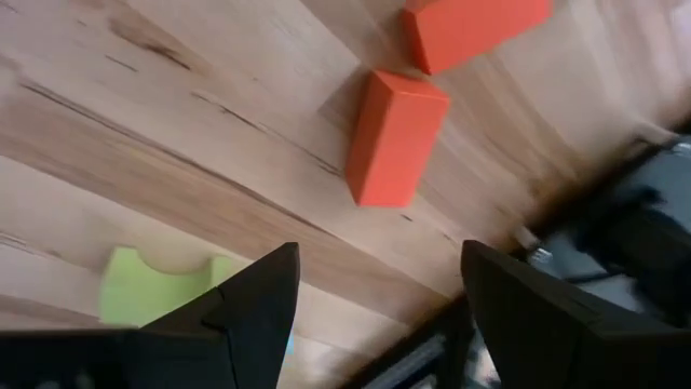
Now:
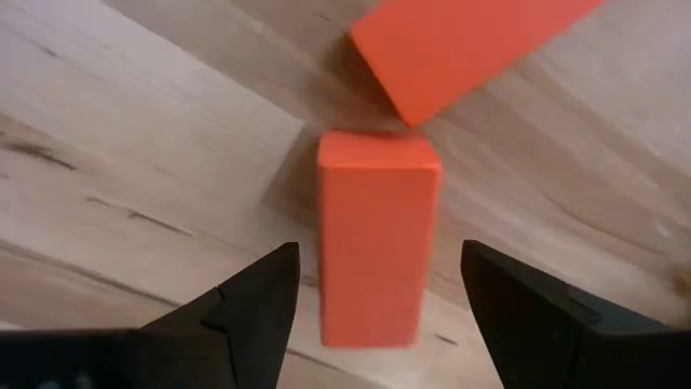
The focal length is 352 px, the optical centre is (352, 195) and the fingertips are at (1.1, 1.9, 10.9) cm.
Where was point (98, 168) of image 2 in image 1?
[208, 71]
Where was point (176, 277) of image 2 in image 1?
[242, 161]
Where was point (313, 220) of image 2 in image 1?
[349, 129]
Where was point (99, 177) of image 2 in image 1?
[207, 79]
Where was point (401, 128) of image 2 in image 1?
[416, 75]
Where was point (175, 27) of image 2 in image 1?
out of view
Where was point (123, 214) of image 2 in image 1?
[217, 109]
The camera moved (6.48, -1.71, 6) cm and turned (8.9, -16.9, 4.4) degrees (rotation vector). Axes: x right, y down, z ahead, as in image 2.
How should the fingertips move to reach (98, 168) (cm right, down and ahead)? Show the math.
Match in image 1: (208, 71)
Lens distortion: small
With the camera's turn undone = (208, 71) rotated by (-8.9, 16.9, -4.4) degrees = (316, 143)
Shift in x = 316 - 98 = 218 px
Pixels from centre = 316 - 352 = -36 px
Depth = (focal length · move right - pixels from centre · move ahead) / shift = (352 · 6.48 - (-36) · 6) / 218 = (2280.96 - (-216)) / 218 = 2496.96 / 218 = 11.5 cm
Right of the camera = (x - centre x) · depth / focal length = (98 - 352) · 11.5 / 352 = -8.3 cm
Down from the camera = (y - centre y) · depth / focal length = (168 - 195) · 11.5 / 352 = -0.9 cm
Offset = (right, down, depth) - fingertips = (-8.3, -0.9, 11.5) - (1.1, 1.9, 10.9) = (-9.4, -2.8, 0.6) cm
If I closed now, would that point be between the fingertips? no
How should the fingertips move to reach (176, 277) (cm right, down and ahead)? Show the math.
Match in image 1: (242, 161)
Lens distortion: small
With the camera's turn undone = (242, 161) rotated by (-8.9, 16.9, -4.4) degrees = (349, 221)
Shift in x = 349 - 176 = 173 px
Pixels from centre = 349 - 352 = -3 px
Depth = (focal length · move right - pixels from centre · move ahead) / shift = (352 · 6.48 - (-3) · 6) / 173 = (2280.96 - (-18)) / 173 = 2298.96 / 173 = 13.3 cm
Right of the camera = (x - centre x) · depth / focal length = (176 - 352) · 13.3 / 352 = -6.7 cm
Down from the camera = (y - centre y) · depth / focal length = (277 - 195) · 13.3 / 352 = 3.1 cm
Offset = (right, down, depth) - fingertips = (-6.7, 3.1, 13.3) - (1.1, 1.9, 10.9) = (-7.8, 1.2, 2.4) cm
If I closed now, would that point be between the fingertips? no
